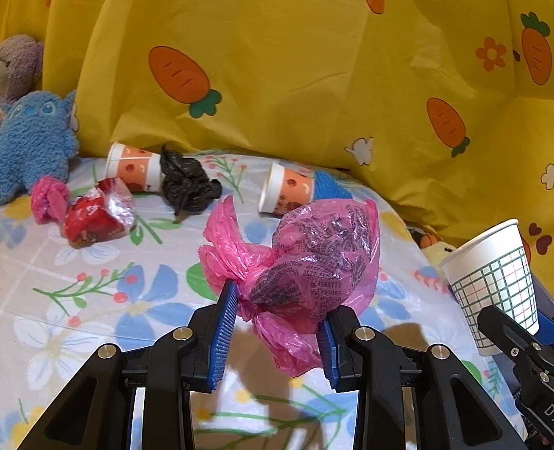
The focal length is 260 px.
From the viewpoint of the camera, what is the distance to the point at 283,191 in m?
0.331

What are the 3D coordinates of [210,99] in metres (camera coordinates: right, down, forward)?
(-0.122, -0.232, 0.426)

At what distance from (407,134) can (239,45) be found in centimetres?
37.7

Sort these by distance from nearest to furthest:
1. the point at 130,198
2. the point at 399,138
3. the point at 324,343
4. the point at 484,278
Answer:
1. the point at 324,343
2. the point at 484,278
3. the point at 130,198
4. the point at 399,138

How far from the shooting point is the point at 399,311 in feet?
0.868

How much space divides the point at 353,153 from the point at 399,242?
0.174 m

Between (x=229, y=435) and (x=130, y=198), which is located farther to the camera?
(x=130, y=198)

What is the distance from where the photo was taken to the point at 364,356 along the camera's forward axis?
0.220 ft

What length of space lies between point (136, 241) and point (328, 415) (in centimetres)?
26.4

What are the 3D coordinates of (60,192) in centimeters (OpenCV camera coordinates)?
(-27.4, -4.1, 23.8)

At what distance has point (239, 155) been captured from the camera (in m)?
0.458

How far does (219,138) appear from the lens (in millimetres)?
458

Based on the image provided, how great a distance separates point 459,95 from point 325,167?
363mm

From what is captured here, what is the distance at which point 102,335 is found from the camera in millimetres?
166

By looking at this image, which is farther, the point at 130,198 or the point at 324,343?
the point at 130,198

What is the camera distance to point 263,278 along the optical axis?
9.6 centimetres

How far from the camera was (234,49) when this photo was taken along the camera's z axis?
35.8cm

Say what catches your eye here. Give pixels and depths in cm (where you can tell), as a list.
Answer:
- plush toys (23, 144)
- bed (64, 291): 18.2 cm
